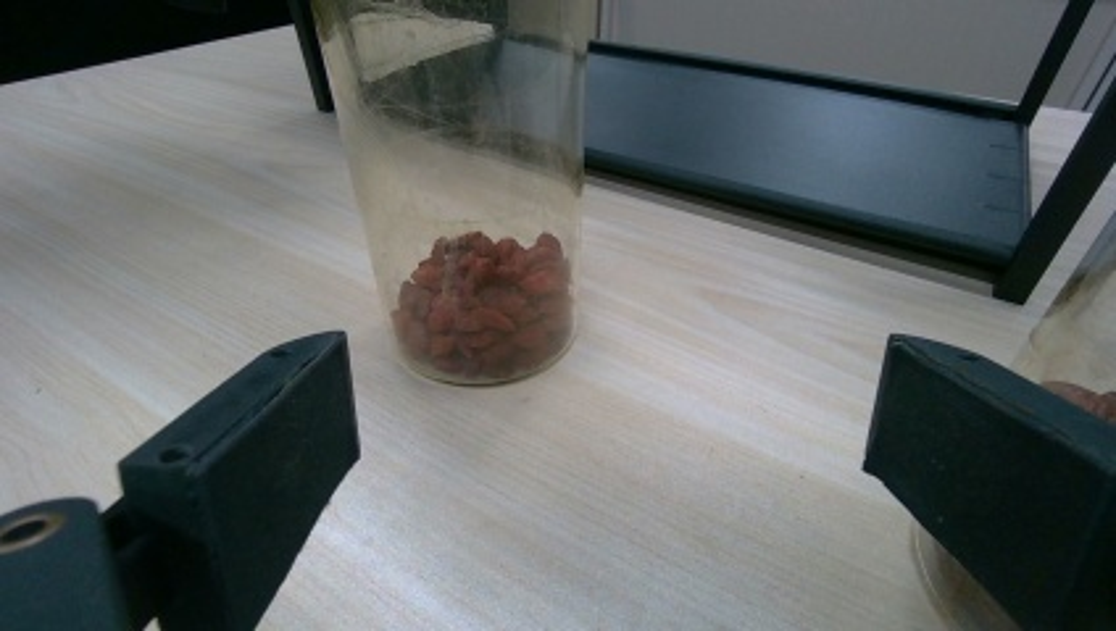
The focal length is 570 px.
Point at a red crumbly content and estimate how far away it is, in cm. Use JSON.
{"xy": [482, 316], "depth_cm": 16.4}
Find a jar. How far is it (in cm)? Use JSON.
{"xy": [454, 72], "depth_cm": 12.7}
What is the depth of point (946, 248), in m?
0.223
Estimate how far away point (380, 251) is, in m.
0.162
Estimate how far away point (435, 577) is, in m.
0.131
